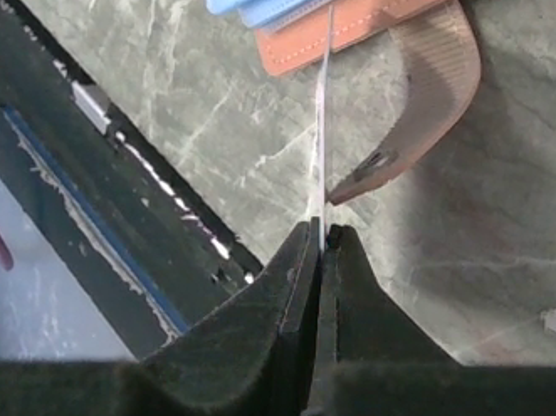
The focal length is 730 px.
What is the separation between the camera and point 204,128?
256 mm

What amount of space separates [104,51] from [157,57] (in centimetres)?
3.9

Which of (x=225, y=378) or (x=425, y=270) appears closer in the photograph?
(x=225, y=378)

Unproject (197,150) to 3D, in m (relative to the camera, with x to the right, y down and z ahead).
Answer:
(-0.028, -0.021, 0.264)

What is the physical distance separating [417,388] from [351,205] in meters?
0.177

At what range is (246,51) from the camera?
222 millimetres

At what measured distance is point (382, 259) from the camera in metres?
0.208

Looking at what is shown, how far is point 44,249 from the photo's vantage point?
0.418 meters

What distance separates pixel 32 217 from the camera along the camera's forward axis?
414mm

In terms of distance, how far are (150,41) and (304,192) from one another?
0.286ft

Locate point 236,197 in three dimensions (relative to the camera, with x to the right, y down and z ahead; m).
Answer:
(-0.014, -0.004, 0.256)

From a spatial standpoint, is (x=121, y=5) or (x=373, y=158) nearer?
(x=373, y=158)

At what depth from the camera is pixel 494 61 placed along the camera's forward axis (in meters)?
0.154

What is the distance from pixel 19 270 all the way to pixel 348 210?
317mm

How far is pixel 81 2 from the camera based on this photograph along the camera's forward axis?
294 mm

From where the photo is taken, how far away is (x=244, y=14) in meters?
0.176

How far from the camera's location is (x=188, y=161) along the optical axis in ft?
0.895

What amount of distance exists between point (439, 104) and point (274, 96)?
0.072 m

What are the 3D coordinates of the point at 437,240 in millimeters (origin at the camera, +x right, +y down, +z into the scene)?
(42, 8, 188)

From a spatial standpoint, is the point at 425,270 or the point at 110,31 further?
the point at 110,31

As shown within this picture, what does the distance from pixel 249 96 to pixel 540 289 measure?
0.108 m

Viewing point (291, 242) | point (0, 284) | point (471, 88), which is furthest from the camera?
point (0, 284)

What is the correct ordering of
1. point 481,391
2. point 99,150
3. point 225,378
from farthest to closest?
1. point 99,150
2. point 225,378
3. point 481,391
